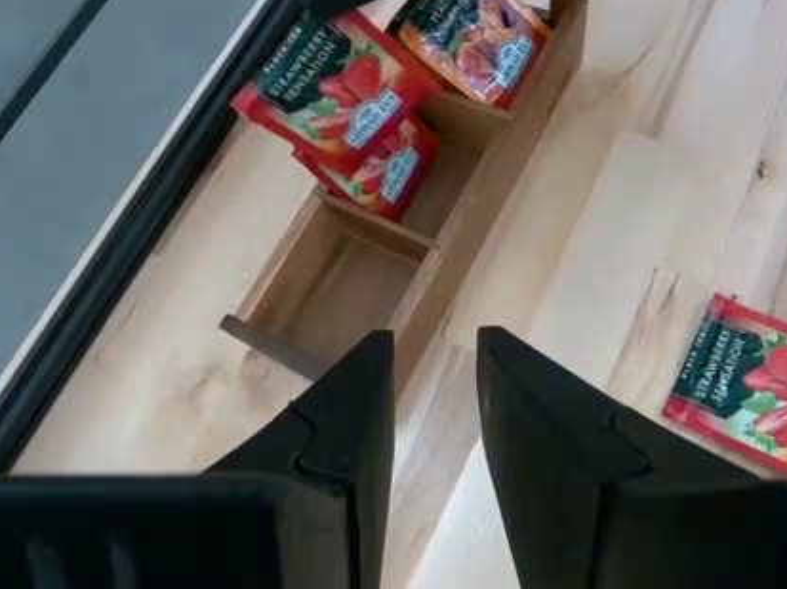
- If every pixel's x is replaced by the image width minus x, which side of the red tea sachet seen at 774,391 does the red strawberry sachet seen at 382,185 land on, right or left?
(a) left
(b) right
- (b)
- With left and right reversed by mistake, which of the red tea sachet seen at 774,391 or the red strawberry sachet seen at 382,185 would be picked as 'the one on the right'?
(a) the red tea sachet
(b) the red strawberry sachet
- (b)
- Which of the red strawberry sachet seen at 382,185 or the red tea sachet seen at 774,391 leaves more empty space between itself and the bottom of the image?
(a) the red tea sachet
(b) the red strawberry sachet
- (b)
